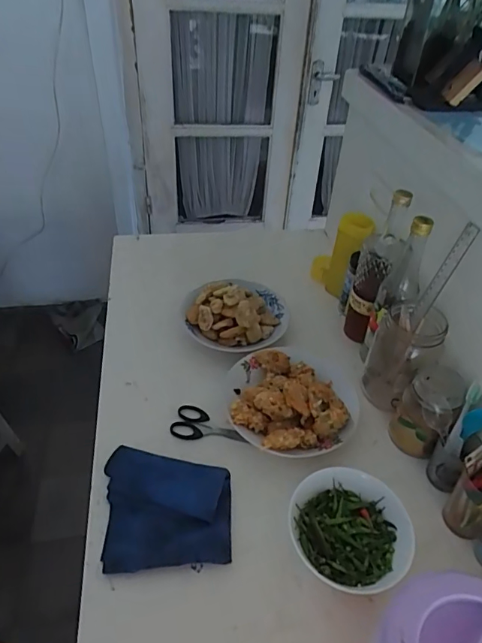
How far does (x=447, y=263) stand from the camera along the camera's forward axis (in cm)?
63.8

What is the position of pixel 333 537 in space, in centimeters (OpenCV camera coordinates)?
(11.0, 25.7, 55.6)

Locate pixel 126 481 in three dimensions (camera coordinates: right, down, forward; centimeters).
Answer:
(-15.2, 21.2, 61.8)

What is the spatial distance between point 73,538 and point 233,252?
0.875 m

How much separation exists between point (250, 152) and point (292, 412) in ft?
4.661

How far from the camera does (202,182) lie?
1901mm

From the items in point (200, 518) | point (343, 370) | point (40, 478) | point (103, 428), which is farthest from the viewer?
point (40, 478)

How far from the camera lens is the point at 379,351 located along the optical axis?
2.395 ft

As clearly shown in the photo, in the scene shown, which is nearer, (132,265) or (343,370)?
(343,370)

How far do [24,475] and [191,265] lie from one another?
2.965ft

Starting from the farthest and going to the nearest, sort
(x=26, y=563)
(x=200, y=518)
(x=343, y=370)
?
(x=26, y=563) → (x=343, y=370) → (x=200, y=518)

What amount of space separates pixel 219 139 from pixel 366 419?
4.574ft

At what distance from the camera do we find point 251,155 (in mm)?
1850

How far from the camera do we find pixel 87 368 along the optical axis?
175.1 cm

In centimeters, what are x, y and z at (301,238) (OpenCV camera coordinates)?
(15.2, -21.0, 116.6)

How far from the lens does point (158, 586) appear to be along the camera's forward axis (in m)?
0.535

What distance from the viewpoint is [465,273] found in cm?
61.7

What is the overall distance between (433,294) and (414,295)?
43 millimetres

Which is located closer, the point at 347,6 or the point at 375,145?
the point at 375,145

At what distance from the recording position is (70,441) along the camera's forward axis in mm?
1591

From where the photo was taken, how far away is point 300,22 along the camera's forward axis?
1510 millimetres

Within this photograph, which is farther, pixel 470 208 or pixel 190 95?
pixel 190 95

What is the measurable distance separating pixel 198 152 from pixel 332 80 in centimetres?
55.2
